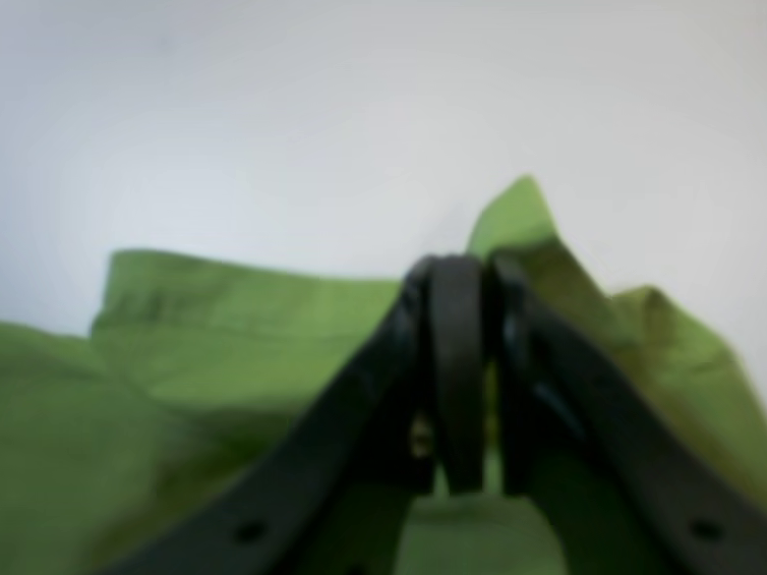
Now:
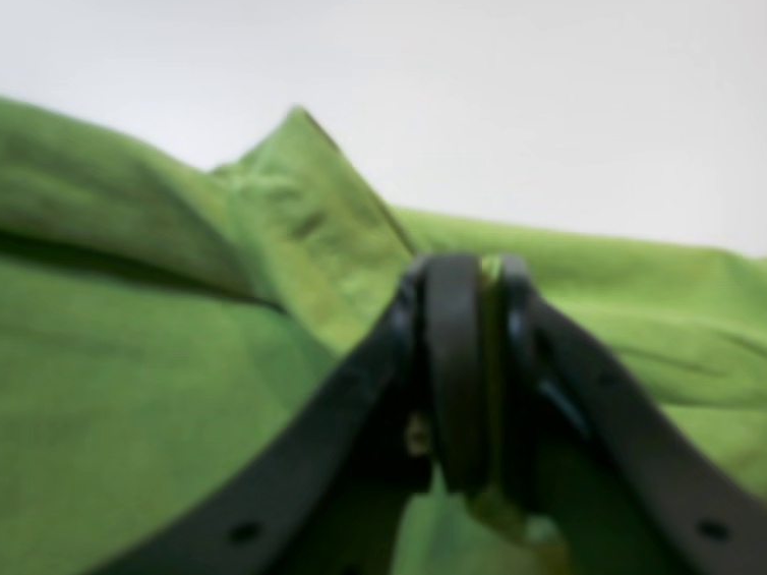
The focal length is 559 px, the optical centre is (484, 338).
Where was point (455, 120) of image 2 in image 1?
hidden
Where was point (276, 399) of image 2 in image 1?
out of view
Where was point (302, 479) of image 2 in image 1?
on the gripper
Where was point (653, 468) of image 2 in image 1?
on the gripper
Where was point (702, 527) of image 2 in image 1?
on the gripper
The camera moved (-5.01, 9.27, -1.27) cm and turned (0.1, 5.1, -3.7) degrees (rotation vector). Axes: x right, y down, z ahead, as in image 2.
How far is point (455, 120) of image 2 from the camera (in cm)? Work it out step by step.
In image 1: hidden, so can't triangulate
Estimated depth ≈ 16.4 cm
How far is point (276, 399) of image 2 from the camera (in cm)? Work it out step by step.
In image 1: out of view, so can't triangulate
Estimated depth ≈ 14.4 cm
